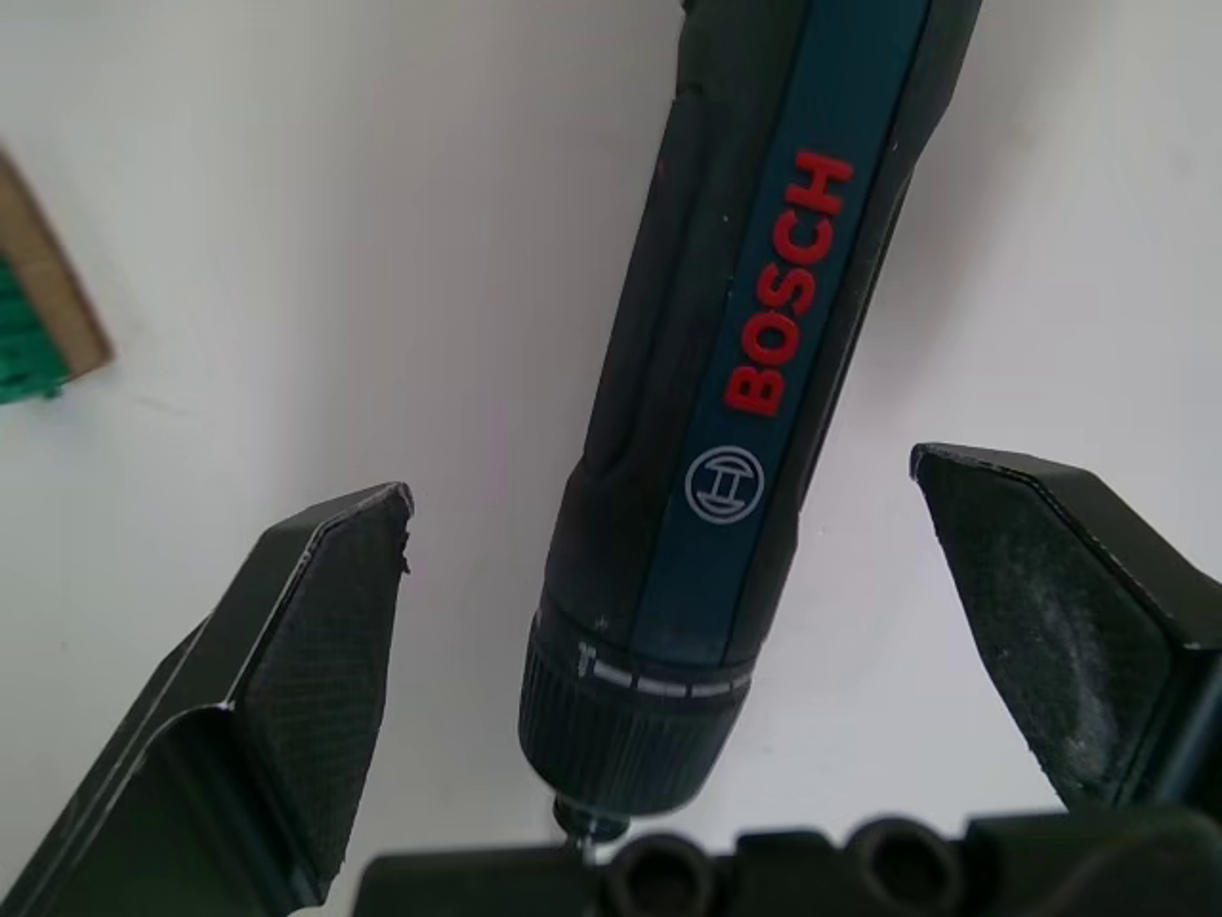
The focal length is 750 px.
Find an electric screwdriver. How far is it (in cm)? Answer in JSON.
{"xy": [808, 106], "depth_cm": 8.5}
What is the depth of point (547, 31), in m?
0.118
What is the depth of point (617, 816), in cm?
11.3
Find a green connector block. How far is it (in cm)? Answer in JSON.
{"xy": [31, 363], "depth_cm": 12.8}
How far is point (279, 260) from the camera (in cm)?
13.4
